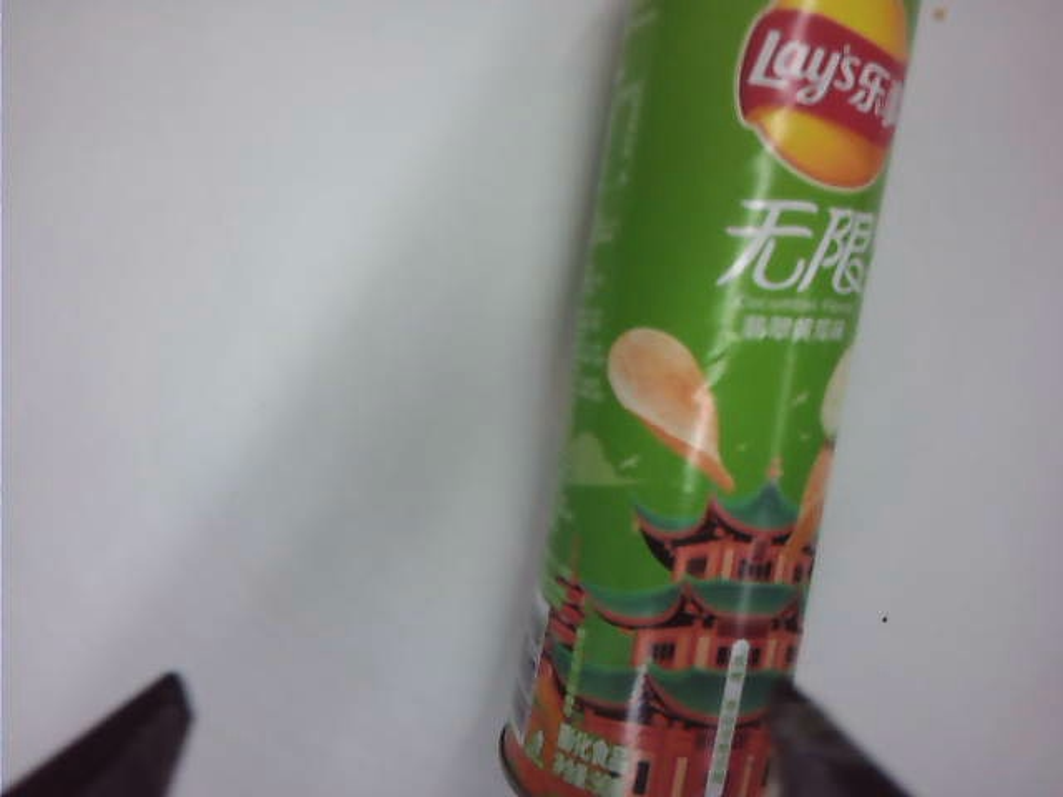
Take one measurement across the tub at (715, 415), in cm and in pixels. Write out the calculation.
True span ≈ 5.6 cm
Opposite edges: (574, 373), (838, 418)
Span in pixels = sqrt((838 - 574)^2 + (418 - 373)^2) = 268 px
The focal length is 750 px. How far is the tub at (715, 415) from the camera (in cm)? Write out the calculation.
Distance from the camera = focal length * true span / span in pixels = 750 * 5.6 / 268 = 15.7 cm
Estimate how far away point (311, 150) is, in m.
0.215
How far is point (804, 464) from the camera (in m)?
0.153
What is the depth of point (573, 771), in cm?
15.7
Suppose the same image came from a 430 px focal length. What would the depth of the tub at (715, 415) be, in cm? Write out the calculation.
Distance from the camera = focal length * true span / span in pixels = 430 * 5.6 / 268 = 9.0 cm
